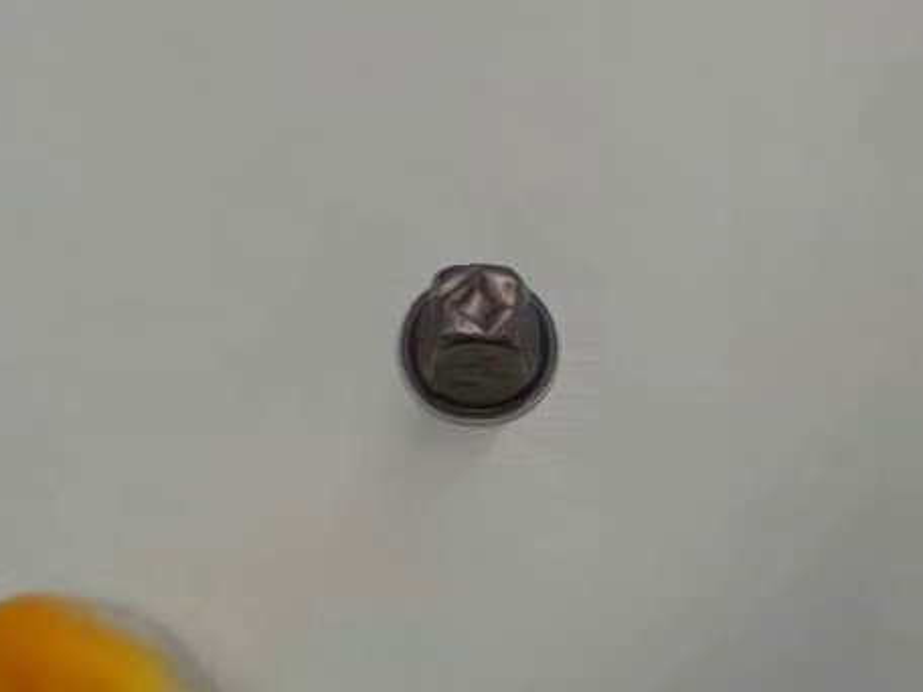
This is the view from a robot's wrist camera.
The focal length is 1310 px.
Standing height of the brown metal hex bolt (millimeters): 29
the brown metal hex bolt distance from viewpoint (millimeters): 277
